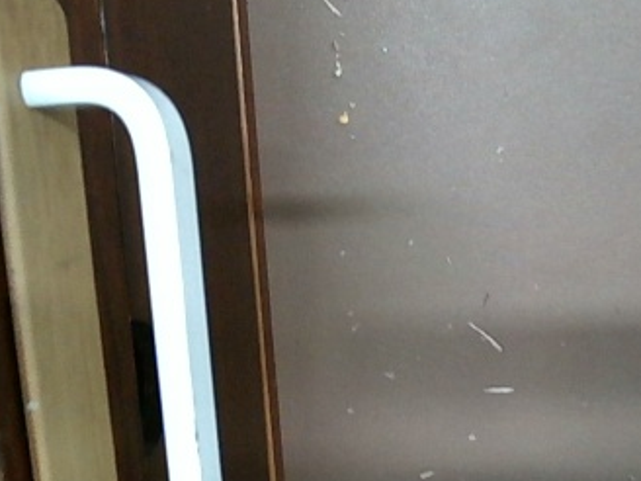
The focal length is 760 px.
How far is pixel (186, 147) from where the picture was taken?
0.161 metres from the camera.
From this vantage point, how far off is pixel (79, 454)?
Pixel (79, 454) sits about 0.168 metres away.
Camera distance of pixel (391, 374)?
0.307 metres or so.
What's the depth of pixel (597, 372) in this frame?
0.288 metres, roughly.
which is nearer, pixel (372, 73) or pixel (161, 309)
Pixel (161, 309) is closer.
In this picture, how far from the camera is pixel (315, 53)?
Pixel (315, 53) sits about 0.301 metres away.
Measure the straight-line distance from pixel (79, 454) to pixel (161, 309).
It's about 0.042 metres.
